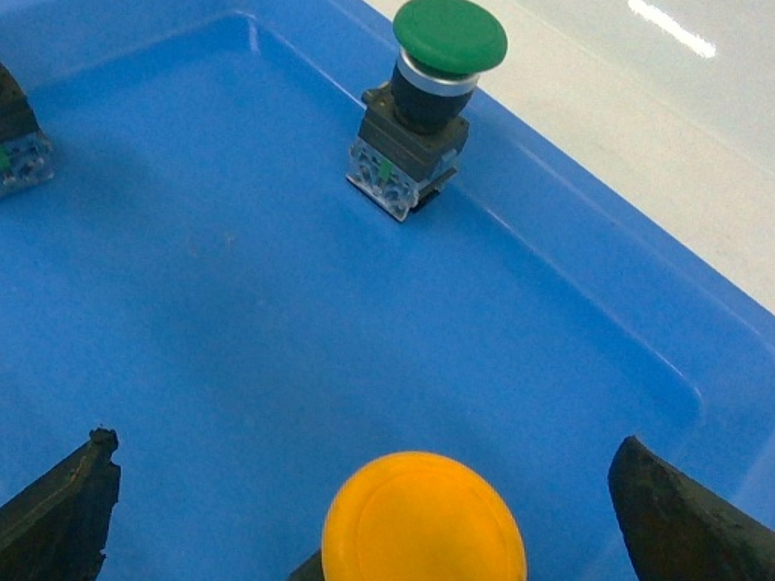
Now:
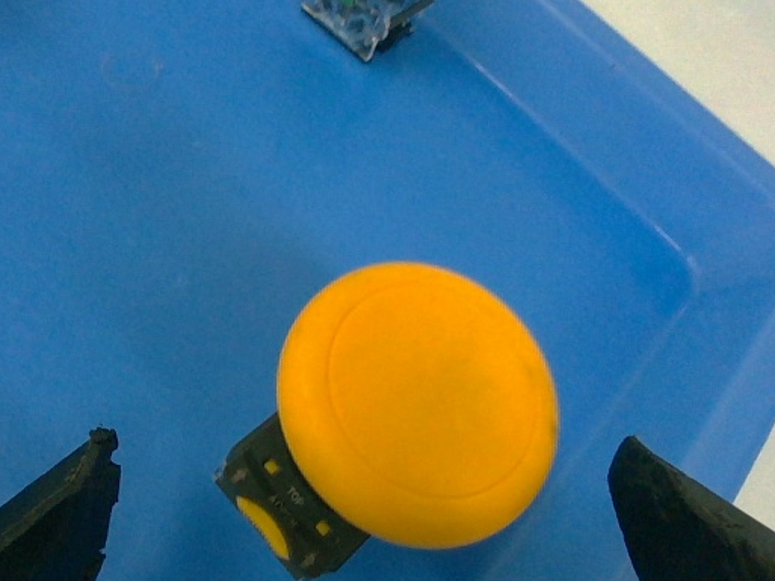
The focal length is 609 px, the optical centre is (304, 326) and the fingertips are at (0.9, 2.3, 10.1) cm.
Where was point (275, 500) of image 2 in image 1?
out of view
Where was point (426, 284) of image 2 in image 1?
[430, 471]
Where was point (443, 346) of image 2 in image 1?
[439, 520]
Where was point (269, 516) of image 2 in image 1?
out of view
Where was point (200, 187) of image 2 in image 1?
[263, 339]
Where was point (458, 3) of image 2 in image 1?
[479, 169]
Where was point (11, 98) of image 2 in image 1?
[115, 271]
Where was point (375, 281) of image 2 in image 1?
[392, 469]
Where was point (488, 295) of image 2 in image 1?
[475, 477]
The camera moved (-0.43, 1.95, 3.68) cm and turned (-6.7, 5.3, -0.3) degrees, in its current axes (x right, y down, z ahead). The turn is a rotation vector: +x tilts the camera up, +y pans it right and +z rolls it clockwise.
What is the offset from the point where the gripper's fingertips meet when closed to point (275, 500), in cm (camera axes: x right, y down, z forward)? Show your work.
Match in image 1: out of view, so can't triangulate
Depth ≈ 10.3 cm
Right of the camera = (x - centre x) × depth / focal length = (275 - 304) × 10.3 / 609 = -0.5 cm
Down from the camera = (y - centre y) × depth / focal length = (500 - 326) × 10.3 / 609 = 2.9 cm
From the fingertips = (right, down, depth) - fingertips = (-0.5, 2.9, 10.3) - (0.9, 2.3, 10.1) = (-1.4, 0.6, 0.2) cm
If I closed now, would that point be between the fingertips? yes
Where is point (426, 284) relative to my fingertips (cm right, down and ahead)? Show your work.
Match in image 1: (430, 471)
Lens distortion: small
Corrected for the turn = (430, 471) rotated by (6.7, -5.3, 0.3) degrees = (370, 396)
Parallax in y = 396 - 284 = 112 px
Pixels from centre = 396 - 326 = 70 px
Depth = (focal length × move down - pixels from centre × move ahead) / parallax = (609 × 1.95 - 70 × 3.68) / 112 = (1187.55 - 257.6) / 112 = 929.95 / 112 = 8.3 cm
Right of the camera = (x - centre x) × depth / focal length = (426 - 304) × 8.3 / 609 = 1.7 cm
Down from the camera = (y - centre y) × depth / focal length = (284 - 326) × 8.3 / 609 = -0.6 cm
From the fingertips = (right, down, depth) - fingertips = (1.7, -0.6, 8.3) - (0.9, 2.3, 10.1) = (0.8, -2.9, -1.8) cm
If I closed now, would that point be between the fingertips? no
